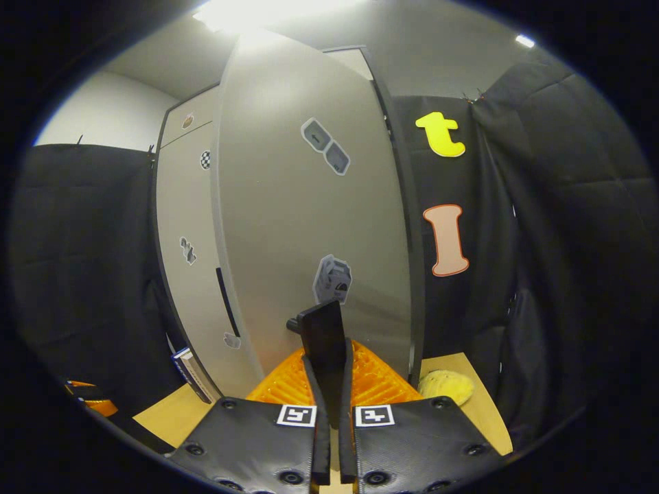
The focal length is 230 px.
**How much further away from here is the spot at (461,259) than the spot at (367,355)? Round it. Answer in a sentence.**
The depth gap between the spot at (367,355) and the farther spot at (461,259) is 26 inches.

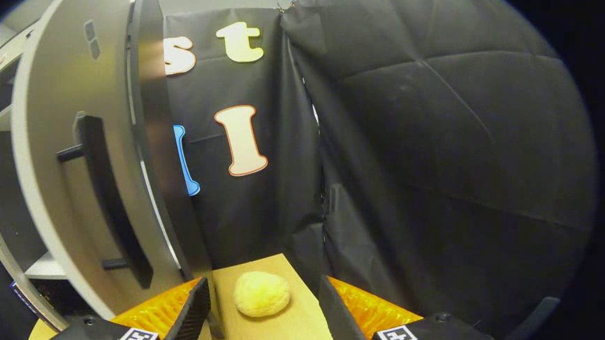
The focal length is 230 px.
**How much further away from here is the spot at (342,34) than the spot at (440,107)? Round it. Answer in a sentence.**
The depth gap between the spot at (440,107) and the farther spot at (342,34) is 7 inches.

